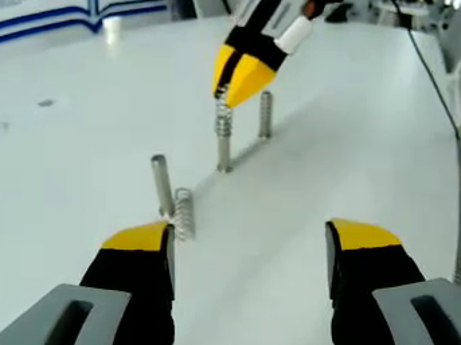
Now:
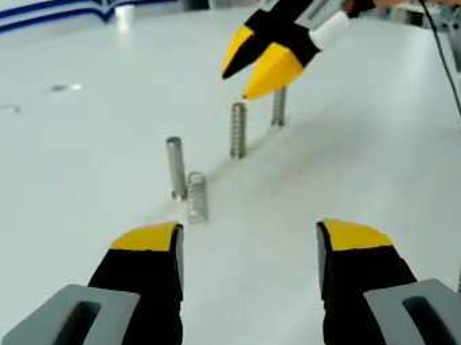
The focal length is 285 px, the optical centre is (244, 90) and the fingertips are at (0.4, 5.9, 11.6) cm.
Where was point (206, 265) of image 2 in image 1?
[197, 280]
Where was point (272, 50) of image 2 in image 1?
[244, 61]
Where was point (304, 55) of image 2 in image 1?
[273, 62]
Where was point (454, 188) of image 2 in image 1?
[446, 193]
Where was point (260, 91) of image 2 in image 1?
[239, 100]
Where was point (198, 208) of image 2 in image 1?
[185, 224]
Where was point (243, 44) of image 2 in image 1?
[225, 60]
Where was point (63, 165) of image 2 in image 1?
[53, 182]
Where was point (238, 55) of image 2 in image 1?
[224, 73]
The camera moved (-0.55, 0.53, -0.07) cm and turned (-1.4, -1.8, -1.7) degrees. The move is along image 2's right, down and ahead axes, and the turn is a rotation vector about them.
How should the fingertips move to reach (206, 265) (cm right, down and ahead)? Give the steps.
Match in image 1: (197, 280)
Lens distortion: too large to triangulate
Depth ≈ 16.7 cm
Right of the camera ≈ -2.6 cm
Down from the camera ≈ 11.9 cm
From the fingertips = (right, down, depth) − fingertips = (-2.6, 11.9, 16.7) − (0.4, 5.9, 11.6) = (-3.0, 6.0, 5.1) cm
Would closing now pinch that exact spot? no
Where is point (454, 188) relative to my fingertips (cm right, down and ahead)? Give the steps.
Match in image 1: (446, 193)
Lens distortion: too large to triangulate
Depth ≈ 22.4 cm
Right of the camera ≈ 21.9 cm
Down from the camera ≈ 10.2 cm
From the fingertips = (right, down, depth) − fingertips = (21.9, 10.2, 22.4) − (0.4, 5.9, 11.6) = (21.5, 4.3, 10.8) cm
Would closing now pinch that exact spot? no
